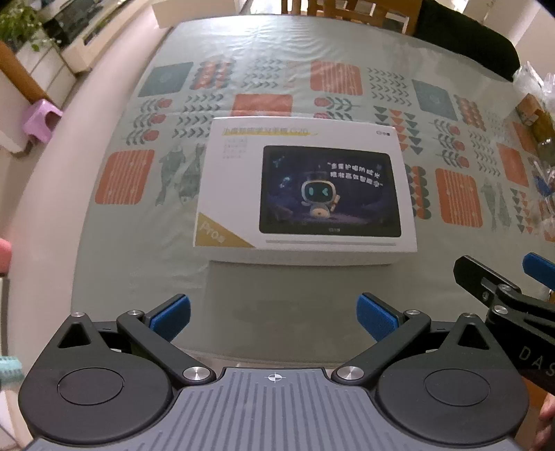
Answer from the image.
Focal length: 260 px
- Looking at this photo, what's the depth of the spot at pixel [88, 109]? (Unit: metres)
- 1.487 metres
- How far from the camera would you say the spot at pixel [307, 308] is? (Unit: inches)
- 12.6 inches
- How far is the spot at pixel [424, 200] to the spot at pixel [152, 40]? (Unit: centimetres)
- 250.9 centimetres
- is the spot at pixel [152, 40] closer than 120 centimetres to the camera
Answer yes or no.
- No
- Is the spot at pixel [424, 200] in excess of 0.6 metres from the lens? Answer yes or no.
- No
